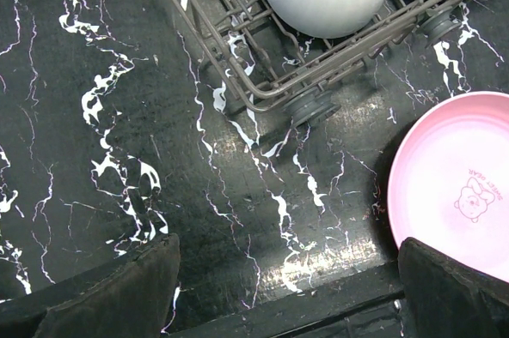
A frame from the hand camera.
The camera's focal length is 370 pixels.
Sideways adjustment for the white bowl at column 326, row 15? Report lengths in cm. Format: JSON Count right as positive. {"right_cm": 2.9}
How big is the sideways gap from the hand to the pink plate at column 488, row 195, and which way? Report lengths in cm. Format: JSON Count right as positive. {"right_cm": 19.1}
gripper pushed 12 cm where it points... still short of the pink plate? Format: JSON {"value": true}
